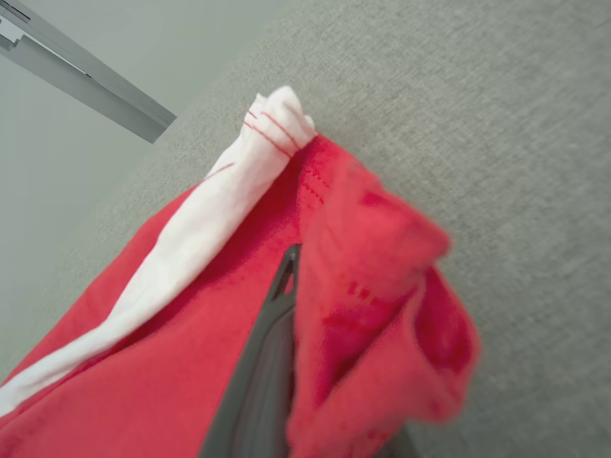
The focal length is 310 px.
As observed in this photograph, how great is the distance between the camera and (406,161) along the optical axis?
10.7 centimetres

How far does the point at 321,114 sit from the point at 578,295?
109 mm

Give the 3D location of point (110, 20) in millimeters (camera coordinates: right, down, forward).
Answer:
(-264, -283, 404)

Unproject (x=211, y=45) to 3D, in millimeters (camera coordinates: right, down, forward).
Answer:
(-144, -282, 472)

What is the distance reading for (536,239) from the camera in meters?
0.08

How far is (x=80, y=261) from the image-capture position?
0.755ft

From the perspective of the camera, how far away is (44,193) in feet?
1.83

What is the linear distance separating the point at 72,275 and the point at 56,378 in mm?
130

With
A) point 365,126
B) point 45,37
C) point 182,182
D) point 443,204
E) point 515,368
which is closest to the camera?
point 515,368

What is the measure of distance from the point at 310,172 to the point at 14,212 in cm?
72.0

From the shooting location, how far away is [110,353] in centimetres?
12.1

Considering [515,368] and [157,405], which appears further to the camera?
[157,405]

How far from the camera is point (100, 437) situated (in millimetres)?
109

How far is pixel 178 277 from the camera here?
0.361ft

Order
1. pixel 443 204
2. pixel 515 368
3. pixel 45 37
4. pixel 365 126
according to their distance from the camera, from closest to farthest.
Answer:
pixel 515 368, pixel 443 204, pixel 365 126, pixel 45 37

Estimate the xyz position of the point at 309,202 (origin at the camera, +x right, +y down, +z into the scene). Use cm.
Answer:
(0.1, -0.9, 10.5)

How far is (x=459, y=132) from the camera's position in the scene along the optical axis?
0.331 feet

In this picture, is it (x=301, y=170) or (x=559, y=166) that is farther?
(x=301, y=170)

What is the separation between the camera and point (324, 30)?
0.17 metres

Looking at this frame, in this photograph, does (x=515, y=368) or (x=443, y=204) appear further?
(x=443, y=204)

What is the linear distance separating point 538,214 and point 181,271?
109 mm

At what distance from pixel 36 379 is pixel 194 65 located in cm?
48.7
